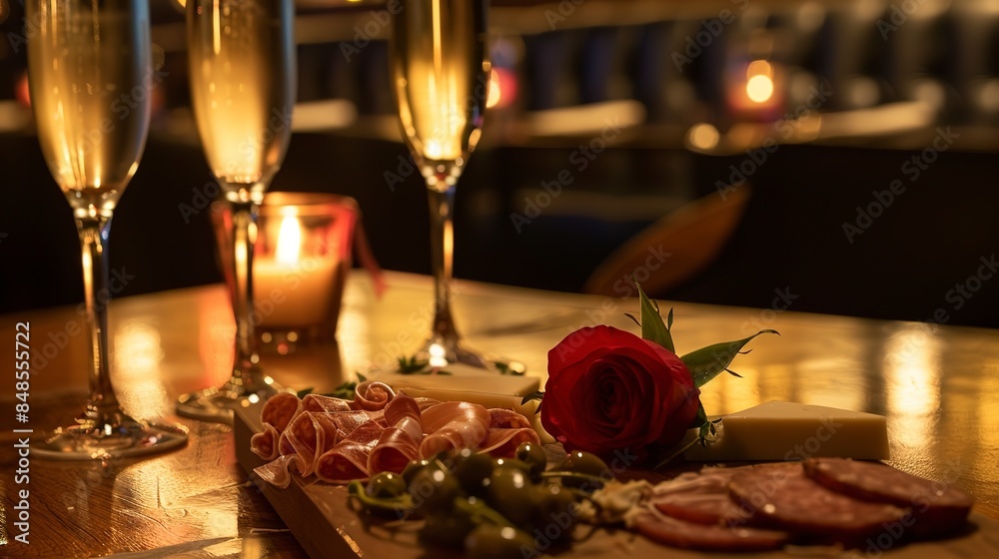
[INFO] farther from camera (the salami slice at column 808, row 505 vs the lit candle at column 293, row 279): lit candle
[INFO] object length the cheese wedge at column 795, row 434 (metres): 0.08
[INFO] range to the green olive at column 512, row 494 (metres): 0.57
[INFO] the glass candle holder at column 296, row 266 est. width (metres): 0.08
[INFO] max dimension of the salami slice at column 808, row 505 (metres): 0.06
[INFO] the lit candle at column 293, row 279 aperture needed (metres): 0.05
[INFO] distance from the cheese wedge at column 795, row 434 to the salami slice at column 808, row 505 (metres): 0.10
